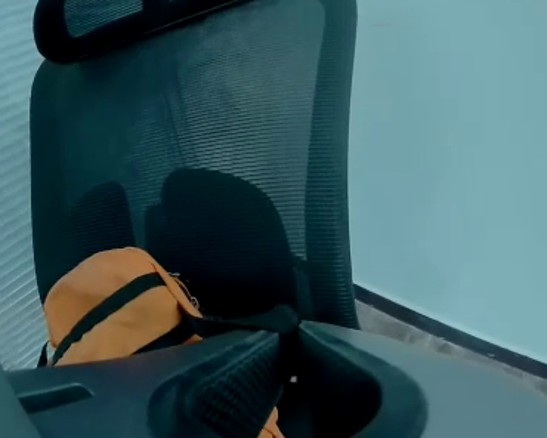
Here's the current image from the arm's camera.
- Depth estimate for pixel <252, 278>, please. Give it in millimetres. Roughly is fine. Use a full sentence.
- Seen from the camera, pixel <252, 278> lies at a depth of 224 millimeters.
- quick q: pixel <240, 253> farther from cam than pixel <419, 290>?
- No.
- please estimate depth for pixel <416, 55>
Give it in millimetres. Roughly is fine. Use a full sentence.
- The estimated depth of pixel <416, 55> from the camera is 303 millimeters.
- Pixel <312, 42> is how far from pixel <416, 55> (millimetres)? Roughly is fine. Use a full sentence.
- The real-world distance between pixel <416, 55> and pixel <312, 42> is approximately 266 millimeters.
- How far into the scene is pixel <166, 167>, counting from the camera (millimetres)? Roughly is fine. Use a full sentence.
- From the viewpoint of this photo, pixel <166, 167> is 227 millimeters away.
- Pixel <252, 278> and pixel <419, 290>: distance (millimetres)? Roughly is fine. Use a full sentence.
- The real-world distance between pixel <252, 278> and pixel <419, 290> is approximately 591 millimeters.
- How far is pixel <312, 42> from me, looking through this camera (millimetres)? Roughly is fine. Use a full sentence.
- The z-distance from the camera to pixel <312, 42> is 198 millimeters.
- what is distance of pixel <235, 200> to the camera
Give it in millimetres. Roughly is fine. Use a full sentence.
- Along the camera's viewing axis, pixel <235, 200> is 221 millimeters out.
